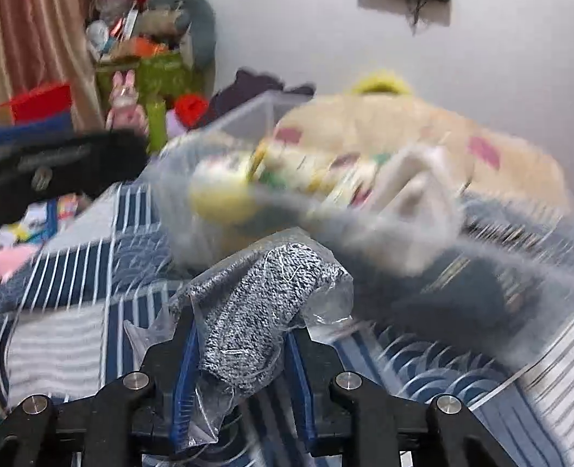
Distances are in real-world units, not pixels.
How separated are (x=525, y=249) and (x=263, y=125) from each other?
0.247 metres

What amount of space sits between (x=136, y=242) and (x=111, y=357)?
10.5cm

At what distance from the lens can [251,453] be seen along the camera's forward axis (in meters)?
0.122

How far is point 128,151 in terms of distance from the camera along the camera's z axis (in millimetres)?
94

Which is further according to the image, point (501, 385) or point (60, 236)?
point (60, 236)

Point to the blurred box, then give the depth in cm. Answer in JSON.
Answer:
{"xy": [302, 203], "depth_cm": 14.5}

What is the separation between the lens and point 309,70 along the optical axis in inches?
58.93

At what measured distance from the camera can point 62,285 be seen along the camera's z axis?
0.205 metres

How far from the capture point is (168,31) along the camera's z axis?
1.414 meters

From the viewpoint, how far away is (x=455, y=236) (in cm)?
12.5

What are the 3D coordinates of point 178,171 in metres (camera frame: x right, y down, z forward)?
(-0.066, -0.038, 0.197)

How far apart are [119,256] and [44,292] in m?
0.066

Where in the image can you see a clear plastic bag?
(264, 306)

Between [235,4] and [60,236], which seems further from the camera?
[235,4]

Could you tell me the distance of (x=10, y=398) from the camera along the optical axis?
0.125m

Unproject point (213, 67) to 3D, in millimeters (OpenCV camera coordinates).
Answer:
(-382, -924, 1670)

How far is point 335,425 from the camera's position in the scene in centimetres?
6.9

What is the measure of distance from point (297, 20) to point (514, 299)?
1.615 meters

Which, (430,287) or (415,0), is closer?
(430,287)
